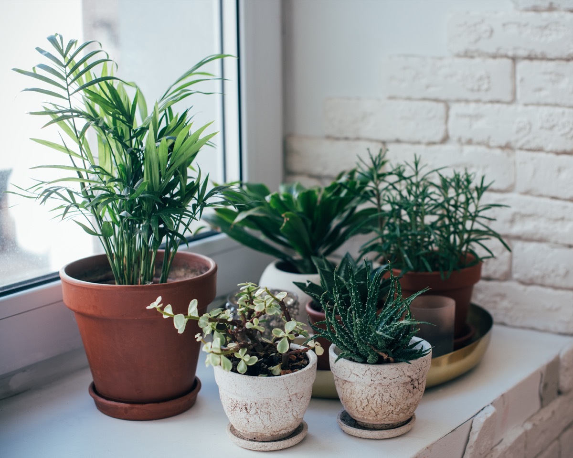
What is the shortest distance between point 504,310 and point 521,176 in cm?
27

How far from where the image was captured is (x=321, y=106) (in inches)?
52.4

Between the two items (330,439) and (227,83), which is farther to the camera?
(227,83)

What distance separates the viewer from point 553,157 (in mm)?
1100

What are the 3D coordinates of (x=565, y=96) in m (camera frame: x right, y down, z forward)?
(0.49, -0.23, 1.07)

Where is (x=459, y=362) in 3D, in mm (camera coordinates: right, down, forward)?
(272, 210, 953)

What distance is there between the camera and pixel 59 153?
0.98m

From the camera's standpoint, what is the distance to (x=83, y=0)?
38.6 inches

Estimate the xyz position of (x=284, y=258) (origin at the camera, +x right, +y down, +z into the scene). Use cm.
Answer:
(0, 6, 115)

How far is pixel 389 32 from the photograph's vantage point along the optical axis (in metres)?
1.21

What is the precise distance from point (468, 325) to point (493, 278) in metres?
0.14

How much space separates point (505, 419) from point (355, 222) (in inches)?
17.1

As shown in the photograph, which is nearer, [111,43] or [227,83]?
[111,43]

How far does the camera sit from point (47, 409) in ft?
2.95

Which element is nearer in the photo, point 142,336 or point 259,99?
point 142,336

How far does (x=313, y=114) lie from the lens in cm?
135

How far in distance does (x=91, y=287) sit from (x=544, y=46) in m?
0.86

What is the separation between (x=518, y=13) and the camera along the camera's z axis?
3.52 ft

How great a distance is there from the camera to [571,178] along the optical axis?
109 cm

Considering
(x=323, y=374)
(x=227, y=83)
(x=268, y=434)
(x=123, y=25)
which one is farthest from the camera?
(x=227, y=83)

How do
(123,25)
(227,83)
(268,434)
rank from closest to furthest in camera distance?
1. (268,434)
2. (123,25)
3. (227,83)

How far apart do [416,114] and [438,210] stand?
198 mm

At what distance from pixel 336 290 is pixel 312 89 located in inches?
26.1
